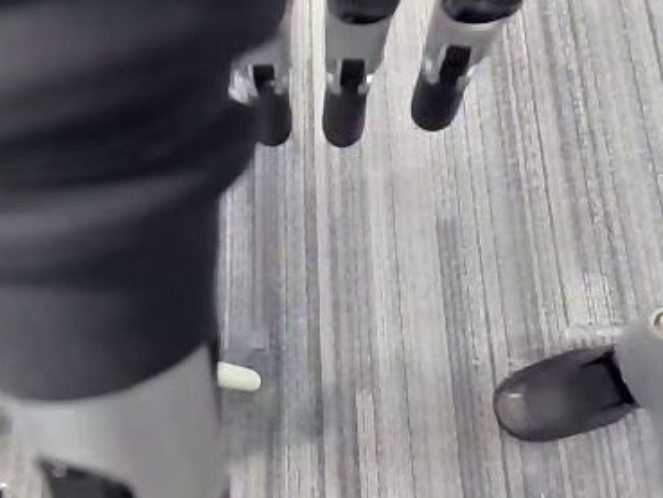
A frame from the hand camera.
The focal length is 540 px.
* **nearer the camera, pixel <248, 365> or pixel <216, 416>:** pixel <216, 416>
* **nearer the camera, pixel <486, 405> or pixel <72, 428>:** pixel <72, 428>
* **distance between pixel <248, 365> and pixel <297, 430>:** 9 cm
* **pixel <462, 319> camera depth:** 58 cm
